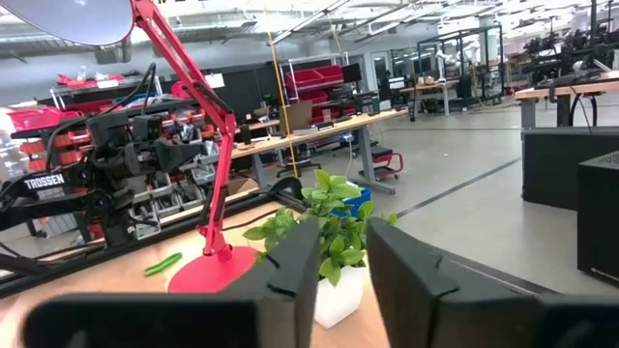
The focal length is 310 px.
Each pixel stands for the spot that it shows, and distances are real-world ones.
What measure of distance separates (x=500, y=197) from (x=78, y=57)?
5.062 meters

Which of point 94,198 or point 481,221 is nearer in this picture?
point 94,198

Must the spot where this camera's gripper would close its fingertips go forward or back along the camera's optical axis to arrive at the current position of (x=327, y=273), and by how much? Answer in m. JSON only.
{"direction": "forward", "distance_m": 0.185}

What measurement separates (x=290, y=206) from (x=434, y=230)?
1712 mm

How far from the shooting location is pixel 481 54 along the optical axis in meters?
5.070

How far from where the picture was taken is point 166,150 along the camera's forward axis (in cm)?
59.5

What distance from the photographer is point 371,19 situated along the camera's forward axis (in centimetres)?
493.8

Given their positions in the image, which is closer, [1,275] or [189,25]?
[1,275]

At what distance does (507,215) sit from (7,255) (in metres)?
2.501

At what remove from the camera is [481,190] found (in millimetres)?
2623

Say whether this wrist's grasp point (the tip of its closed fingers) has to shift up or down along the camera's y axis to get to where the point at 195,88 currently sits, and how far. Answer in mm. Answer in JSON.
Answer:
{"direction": "up", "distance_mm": 148}

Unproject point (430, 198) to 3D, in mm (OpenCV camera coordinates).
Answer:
(1013, 195, 2647)

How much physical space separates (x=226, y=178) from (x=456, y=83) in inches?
215.70

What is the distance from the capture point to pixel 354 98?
10.721ft

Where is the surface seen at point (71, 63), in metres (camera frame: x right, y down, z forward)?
(-3.082, -1.442, 3.974)

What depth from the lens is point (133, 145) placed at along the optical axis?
1.855ft

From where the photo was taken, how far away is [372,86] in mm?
5203

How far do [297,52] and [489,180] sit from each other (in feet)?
11.298

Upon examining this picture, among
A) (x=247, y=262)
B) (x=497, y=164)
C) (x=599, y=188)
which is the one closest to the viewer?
(x=247, y=262)

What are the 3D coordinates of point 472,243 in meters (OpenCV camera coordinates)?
(0.998, 0.418, 1.928)

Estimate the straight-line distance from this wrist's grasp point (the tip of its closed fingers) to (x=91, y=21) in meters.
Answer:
0.329

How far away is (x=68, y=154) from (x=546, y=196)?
3.164 m

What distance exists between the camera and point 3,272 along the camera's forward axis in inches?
24.84

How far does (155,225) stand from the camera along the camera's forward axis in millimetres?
715

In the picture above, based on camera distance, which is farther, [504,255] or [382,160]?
[382,160]

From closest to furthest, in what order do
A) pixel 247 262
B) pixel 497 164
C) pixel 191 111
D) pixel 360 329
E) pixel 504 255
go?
pixel 360 329 → pixel 247 262 → pixel 504 255 → pixel 191 111 → pixel 497 164

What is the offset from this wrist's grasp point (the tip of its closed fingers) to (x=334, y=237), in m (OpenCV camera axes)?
(0.011, 0.040, 0.187)
